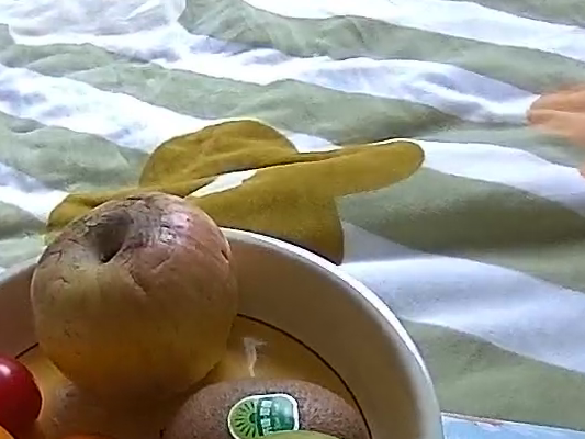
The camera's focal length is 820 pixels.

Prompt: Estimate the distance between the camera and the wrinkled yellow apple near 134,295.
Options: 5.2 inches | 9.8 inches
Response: 9.8 inches

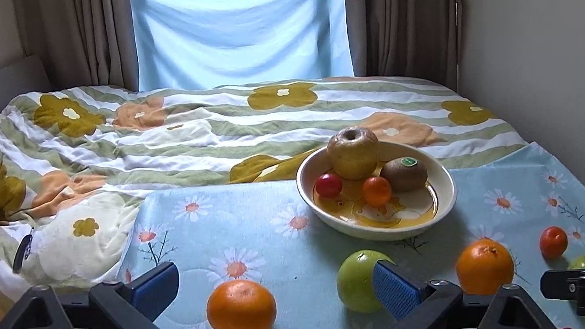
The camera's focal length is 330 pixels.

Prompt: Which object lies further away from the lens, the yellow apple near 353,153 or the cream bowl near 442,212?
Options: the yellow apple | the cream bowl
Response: the yellow apple

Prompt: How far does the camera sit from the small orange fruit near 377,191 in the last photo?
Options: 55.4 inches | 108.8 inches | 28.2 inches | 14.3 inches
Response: 14.3 inches

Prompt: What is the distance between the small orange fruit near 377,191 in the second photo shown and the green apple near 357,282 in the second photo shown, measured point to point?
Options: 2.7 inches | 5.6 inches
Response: 5.6 inches

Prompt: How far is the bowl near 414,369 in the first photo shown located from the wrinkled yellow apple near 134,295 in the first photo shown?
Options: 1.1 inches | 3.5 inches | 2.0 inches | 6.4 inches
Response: 3.5 inches

